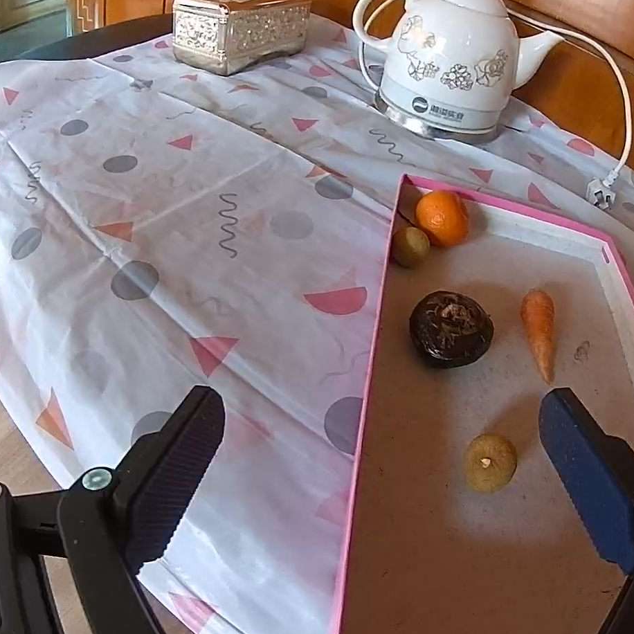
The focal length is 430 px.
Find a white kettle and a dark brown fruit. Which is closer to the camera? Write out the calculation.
White kettle: at (455, 61), depth ≈ 38.5 cm
Dark brown fruit: at (451, 327), depth ≈ 21.8 cm
Comparison: 21.8 < 38.5
Answer: dark brown fruit
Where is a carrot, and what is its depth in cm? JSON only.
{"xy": [536, 311], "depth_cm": 25.2}
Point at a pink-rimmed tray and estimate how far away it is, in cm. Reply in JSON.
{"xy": [447, 574], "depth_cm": 14.7}
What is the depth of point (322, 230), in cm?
29.2
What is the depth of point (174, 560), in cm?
13.5
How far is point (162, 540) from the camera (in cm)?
6.5
